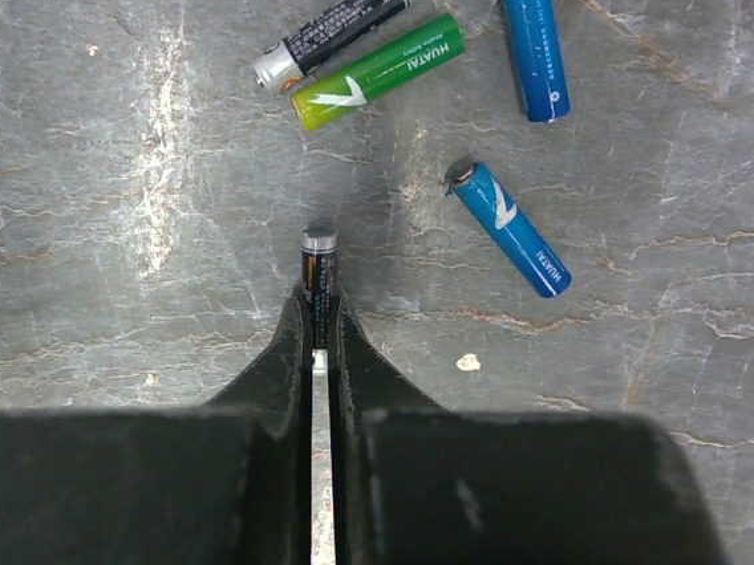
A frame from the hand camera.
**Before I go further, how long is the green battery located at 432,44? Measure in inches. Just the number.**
1.6

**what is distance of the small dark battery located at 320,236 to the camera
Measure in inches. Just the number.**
5.4

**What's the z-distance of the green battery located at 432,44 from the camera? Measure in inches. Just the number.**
4.7

